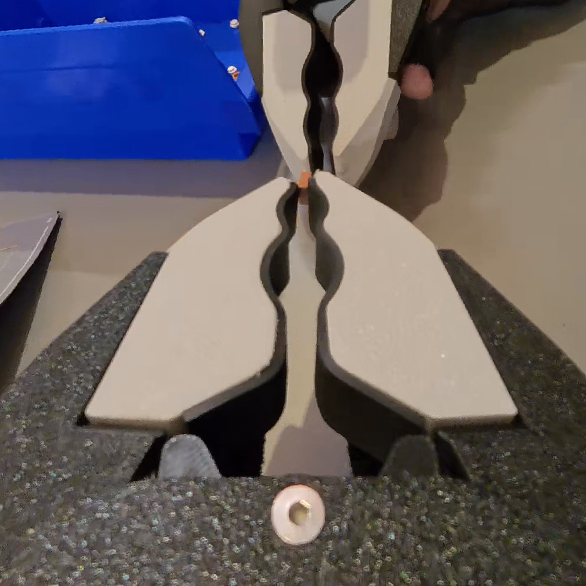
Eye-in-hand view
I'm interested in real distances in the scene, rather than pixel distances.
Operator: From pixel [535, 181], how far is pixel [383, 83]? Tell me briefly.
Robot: My estimate is 10.9 cm.
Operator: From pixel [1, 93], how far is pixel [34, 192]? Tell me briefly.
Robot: My estimate is 7.0 cm.
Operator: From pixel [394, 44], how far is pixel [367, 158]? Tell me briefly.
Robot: My estimate is 5.0 cm.
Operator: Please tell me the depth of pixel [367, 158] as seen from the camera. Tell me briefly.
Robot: That's 18.8 cm.
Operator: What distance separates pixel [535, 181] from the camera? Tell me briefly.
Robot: The camera is 22.6 cm from pixel [535, 181].
